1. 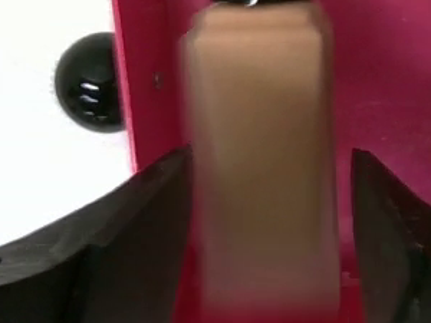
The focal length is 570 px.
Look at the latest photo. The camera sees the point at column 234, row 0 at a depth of 12.9 cm.
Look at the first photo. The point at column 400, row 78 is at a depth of 17.9 cm.
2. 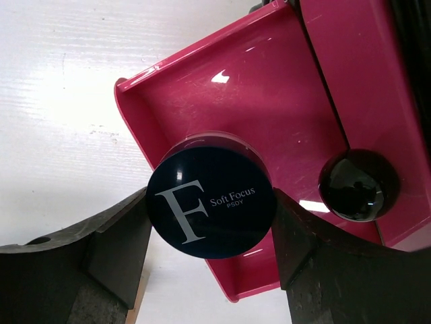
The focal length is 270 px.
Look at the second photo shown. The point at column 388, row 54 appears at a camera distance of 8.0 cm.
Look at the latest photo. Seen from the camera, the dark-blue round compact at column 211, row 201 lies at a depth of 12.6 cm.
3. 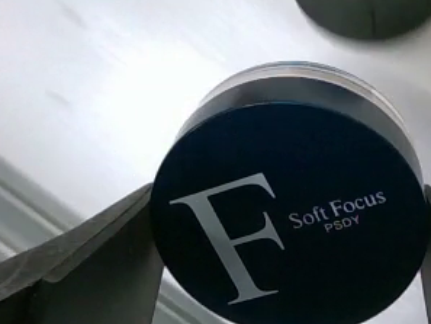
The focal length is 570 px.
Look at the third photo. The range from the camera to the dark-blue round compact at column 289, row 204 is 12.3 cm.
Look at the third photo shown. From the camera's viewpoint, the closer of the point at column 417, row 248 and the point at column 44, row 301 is the point at column 44, row 301.
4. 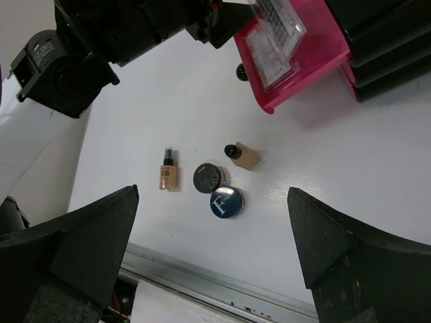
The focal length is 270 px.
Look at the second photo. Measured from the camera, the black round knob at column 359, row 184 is 10.5 cm away.
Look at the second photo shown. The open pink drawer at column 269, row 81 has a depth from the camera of 22.4 cm.
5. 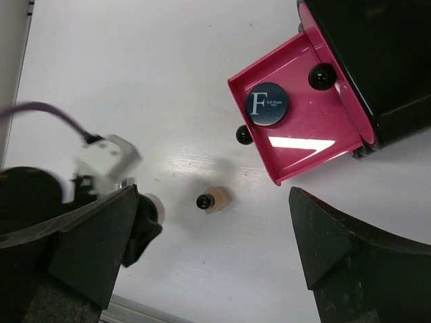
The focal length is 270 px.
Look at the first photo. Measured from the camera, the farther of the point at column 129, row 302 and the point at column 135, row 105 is the point at column 135, row 105.
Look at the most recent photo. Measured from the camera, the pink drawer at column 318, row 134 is 36.5 cm away.
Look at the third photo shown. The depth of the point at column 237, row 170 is 12.2 cm.
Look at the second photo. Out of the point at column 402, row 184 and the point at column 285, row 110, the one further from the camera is the point at column 285, row 110.
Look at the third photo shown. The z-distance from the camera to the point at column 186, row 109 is 25.0 cm.
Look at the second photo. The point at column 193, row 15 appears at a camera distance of 22.6 cm.
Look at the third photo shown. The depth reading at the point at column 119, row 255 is 11.7 cm.
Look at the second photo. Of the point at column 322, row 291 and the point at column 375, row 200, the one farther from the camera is the point at column 375, row 200.
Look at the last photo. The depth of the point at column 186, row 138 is 51.0 cm.
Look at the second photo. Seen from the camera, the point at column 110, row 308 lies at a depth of 9.1 cm.
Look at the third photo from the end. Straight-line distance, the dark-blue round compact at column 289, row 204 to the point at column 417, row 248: 3.1 cm.
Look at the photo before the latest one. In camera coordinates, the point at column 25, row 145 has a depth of 27.5 cm.
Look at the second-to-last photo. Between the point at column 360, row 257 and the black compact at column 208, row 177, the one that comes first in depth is the point at column 360, row 257.
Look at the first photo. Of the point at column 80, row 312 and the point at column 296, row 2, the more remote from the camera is the point at column 296, row 2.
